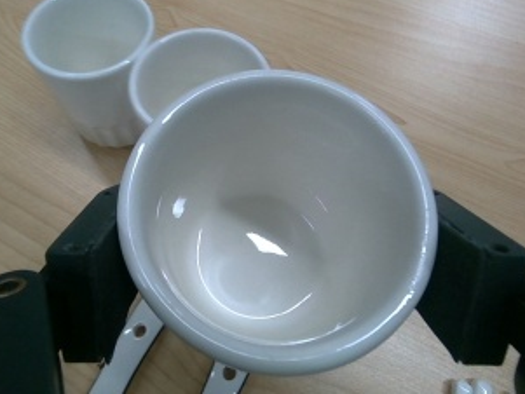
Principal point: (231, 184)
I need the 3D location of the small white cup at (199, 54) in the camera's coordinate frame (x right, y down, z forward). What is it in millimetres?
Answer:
(-15, -63, 187)
